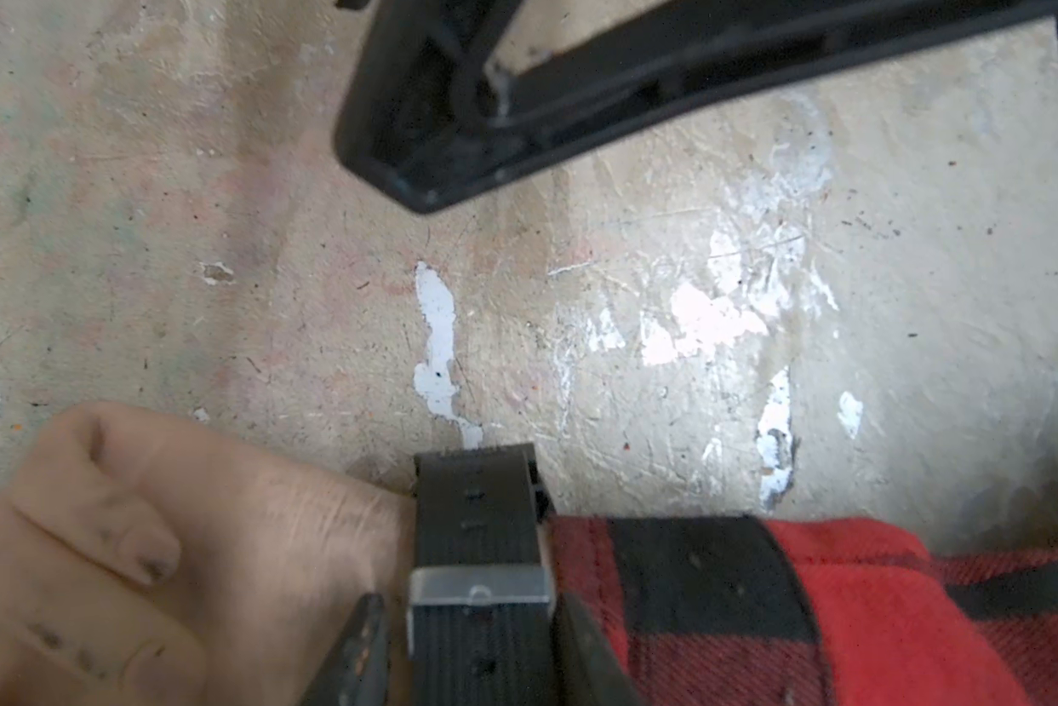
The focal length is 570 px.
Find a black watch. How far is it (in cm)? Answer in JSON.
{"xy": [480, 536], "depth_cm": 9.7}
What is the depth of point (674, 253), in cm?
16.7
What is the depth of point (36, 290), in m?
0.169
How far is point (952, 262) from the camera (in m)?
0.165
